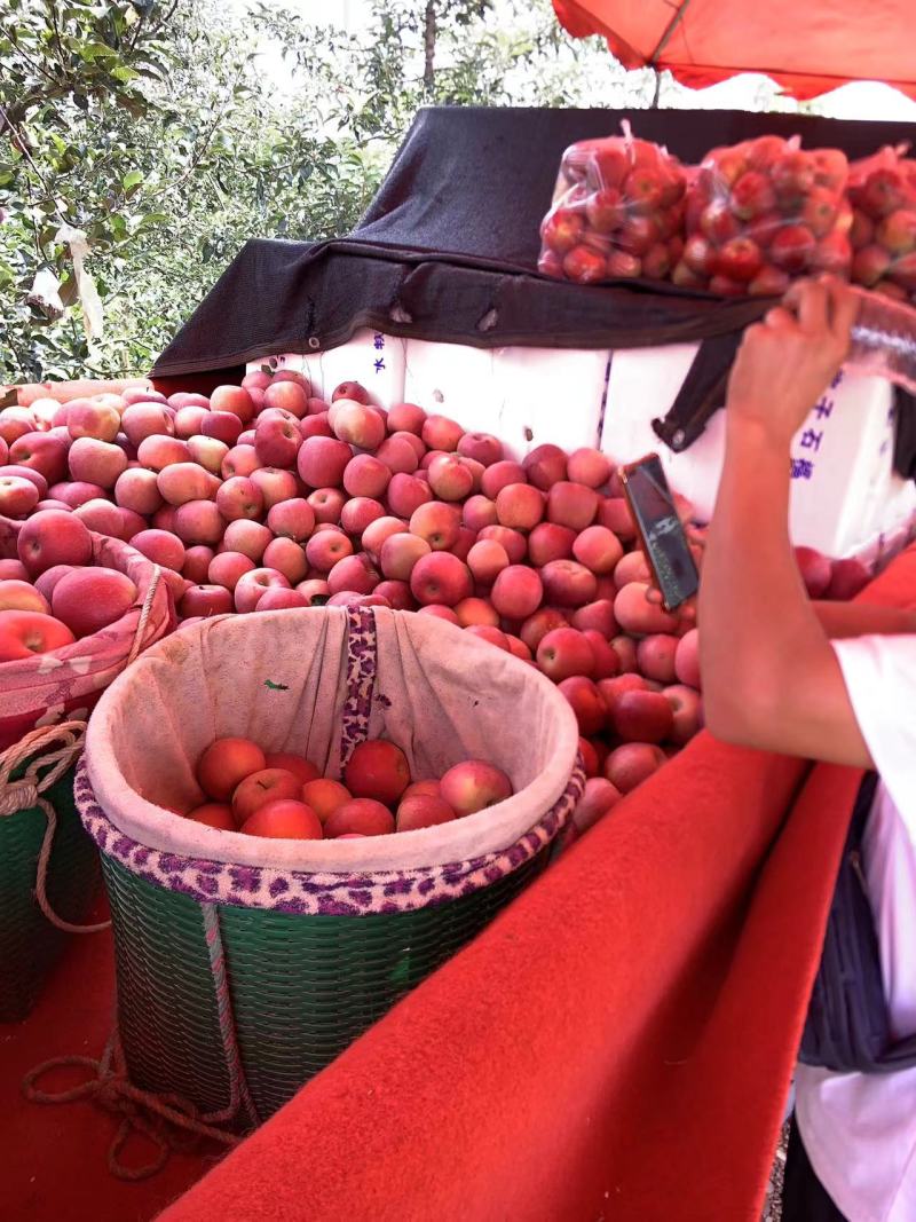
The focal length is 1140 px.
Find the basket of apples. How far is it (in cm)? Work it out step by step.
Location: (310, 832)
Endpoints: (124, 1051), (482, 640)
Apparent size = sqrt((482 - 124)^2 + (1051 - 640)^2) = 545 px
Actual size: about 43.6 cm
Distance = focal length * actual size / apparent size = 1140 * 43.6 / 545 = 91.2 cm
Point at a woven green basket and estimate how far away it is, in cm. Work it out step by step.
Location: (268, 983)
Endpoints: (121, 1012), (543, 865)
Apparent size = sqrt((543 - 121)^2 + (1012 - 865)^2) = 447 px
Actual size: about 33.8 cm
Distance = focal length * actual size / apparent size = 1140 * 33.8 / 447 = 86.2 cm
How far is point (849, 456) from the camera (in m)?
1.289
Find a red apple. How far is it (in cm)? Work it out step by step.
Location: (92, 599)
Endpoints: (52, 609), (135, 586)
Apparent size = sqrt((135 - 52)^2 + (609 - 586)^2) = 86 px
Actual size: about 8.3 cm
Distance = focal length * actual size / apparent size = 1140 * 8.3 / 86 = 110.0 cm
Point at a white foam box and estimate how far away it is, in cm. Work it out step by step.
Location: (512, 391)
Endpoints: (407, 375), (600, 405)
Apparent size = sqrt((600 - 407)^2 + (405 - 375)^2) = 195 px
Actual size: about 27.2 cm
Distance = focal length * actual size / apparent size = 1140 * 27.2 / 195 = 159.0 cm
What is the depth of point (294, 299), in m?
1.834
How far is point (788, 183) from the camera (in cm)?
107.6
